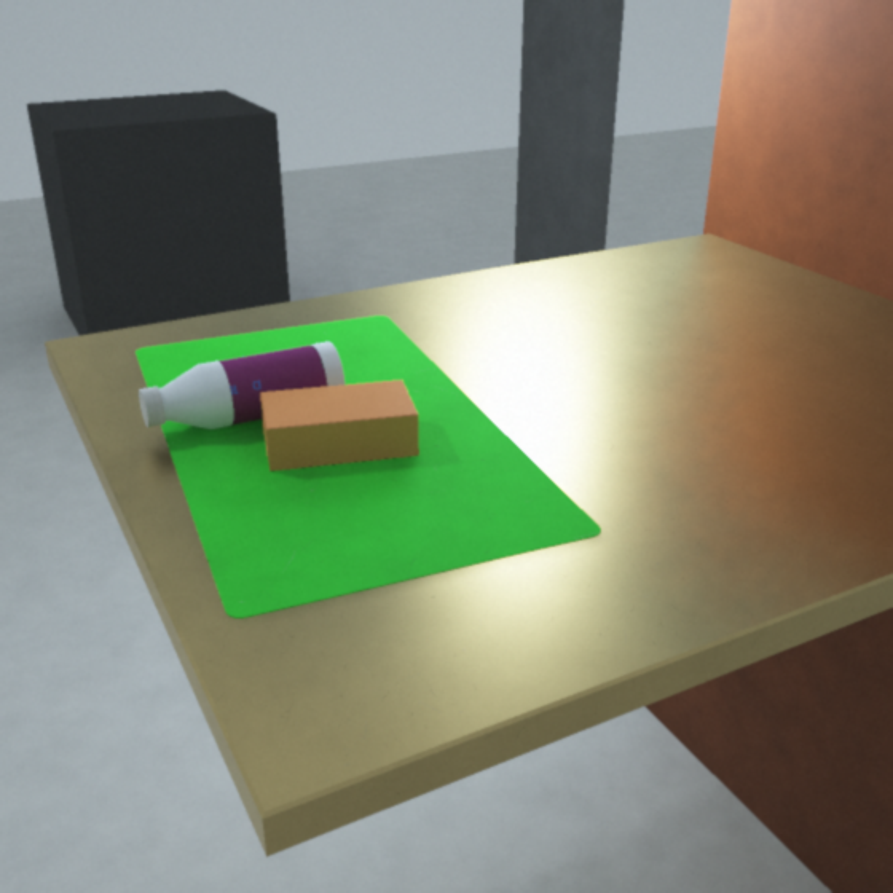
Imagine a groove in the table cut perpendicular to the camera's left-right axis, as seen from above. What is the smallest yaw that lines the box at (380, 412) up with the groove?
77 deg
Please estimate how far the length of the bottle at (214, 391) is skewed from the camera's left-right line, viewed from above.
27 deg
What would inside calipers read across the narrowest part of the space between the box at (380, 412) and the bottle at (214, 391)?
5 mm
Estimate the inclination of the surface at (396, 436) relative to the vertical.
0 deg
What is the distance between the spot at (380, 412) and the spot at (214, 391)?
132 mm
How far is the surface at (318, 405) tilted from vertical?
90 deg
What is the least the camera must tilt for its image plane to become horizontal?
62 deg
